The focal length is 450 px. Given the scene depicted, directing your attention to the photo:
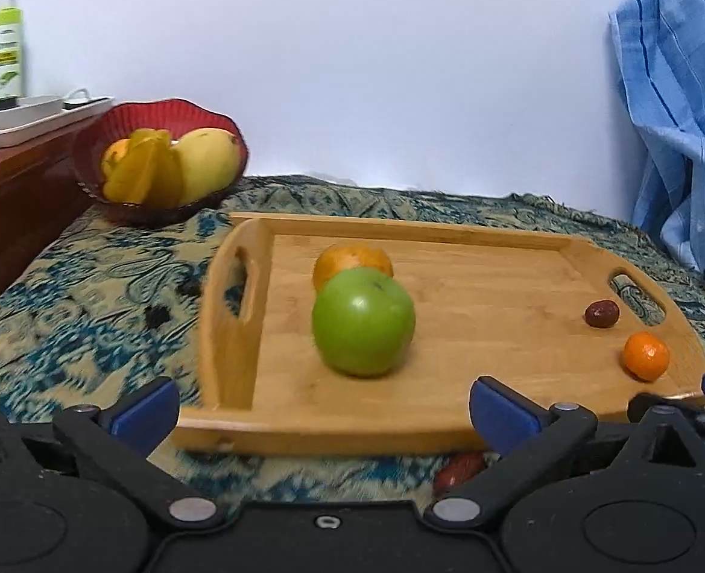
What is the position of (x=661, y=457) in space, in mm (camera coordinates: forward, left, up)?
(81, -72, -40)

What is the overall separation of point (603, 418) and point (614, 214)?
767mm

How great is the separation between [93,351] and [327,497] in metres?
0.185

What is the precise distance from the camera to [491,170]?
76.4cm

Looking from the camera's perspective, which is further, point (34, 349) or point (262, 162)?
point (262, 162)

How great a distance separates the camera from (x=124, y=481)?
2.53 inches

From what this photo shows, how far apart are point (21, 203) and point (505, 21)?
76.7 cm

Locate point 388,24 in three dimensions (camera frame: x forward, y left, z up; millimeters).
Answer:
(633, -63, 418)

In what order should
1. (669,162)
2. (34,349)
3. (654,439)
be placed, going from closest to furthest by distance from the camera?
(654,439), (34,349), (669,162)

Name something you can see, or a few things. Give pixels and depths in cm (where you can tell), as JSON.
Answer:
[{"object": "red date", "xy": [602, 314], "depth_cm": 32.7}, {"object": "tangerine", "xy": [646, 355], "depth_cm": 26.5}, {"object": "orange", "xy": [352, 263]}, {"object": "green apple", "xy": [363, 322], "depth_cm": 23.8}, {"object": "red bowl", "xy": [131, 117], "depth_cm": 53.2}, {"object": "wooden tray", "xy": [499, 301], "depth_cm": 35.7}]

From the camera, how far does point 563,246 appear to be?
45.9cm

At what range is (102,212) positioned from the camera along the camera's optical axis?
17.96 inches

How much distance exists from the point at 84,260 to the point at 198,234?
12.0 centimetres

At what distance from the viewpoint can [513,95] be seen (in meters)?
0.702

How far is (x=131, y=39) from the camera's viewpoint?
1.961 feet

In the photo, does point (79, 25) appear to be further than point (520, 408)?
Yes

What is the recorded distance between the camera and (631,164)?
30.53 inches

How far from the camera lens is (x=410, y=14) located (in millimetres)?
627
